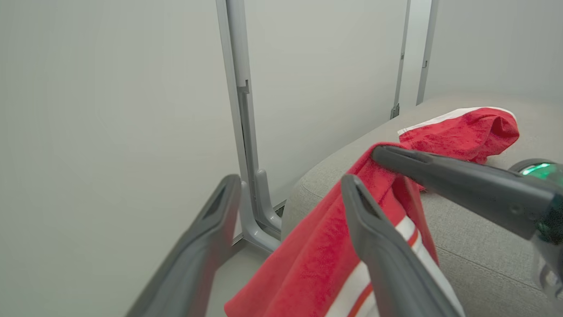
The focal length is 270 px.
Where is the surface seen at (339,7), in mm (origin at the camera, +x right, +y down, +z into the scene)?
(196, -506, 880)

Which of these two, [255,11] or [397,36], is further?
[397,36]

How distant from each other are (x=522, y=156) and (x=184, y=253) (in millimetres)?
627

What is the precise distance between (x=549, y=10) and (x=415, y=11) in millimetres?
559

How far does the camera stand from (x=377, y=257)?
0.07 meters

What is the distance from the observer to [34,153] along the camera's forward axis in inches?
15.62

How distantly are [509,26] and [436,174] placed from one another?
1.41 meters

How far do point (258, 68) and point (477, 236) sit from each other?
1.920 feet

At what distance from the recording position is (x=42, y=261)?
431 mm

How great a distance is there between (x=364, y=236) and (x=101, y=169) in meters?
0.52

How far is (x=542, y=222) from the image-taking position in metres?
0.09

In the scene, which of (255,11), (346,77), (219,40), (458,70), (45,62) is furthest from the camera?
(458,70)

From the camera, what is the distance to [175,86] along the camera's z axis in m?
0.53

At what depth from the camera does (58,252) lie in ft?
1.46

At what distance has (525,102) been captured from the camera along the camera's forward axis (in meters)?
0.82

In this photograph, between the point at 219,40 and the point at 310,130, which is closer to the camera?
the point at 219,40

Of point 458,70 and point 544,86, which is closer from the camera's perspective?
point 544,86

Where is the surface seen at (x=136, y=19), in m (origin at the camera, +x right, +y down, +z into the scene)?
(-0.243, -0.233, 0.456)

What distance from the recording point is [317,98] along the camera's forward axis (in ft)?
3.00

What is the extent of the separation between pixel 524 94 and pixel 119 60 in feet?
4.88

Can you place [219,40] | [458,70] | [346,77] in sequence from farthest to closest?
[458,70] > [346,77] > [219,40]

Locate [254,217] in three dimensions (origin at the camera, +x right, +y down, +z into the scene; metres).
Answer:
(-0.079, 0.176, 0.791)

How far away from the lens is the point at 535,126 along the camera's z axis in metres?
0.61
